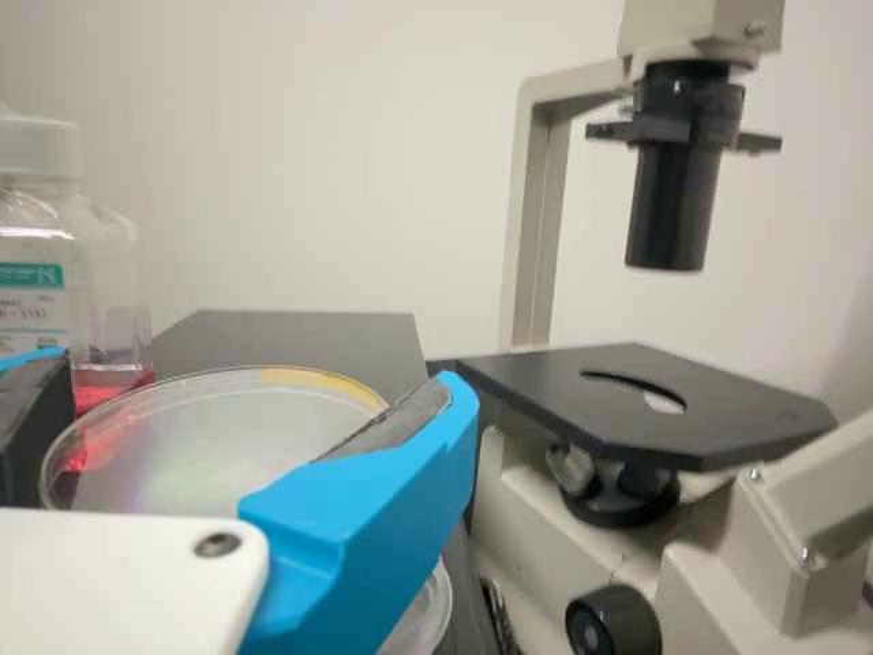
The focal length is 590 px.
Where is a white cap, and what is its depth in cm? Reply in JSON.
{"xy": [37, 146], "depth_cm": 26.7}
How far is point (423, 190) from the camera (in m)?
1.07
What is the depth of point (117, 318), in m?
0.30
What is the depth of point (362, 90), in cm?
102.0
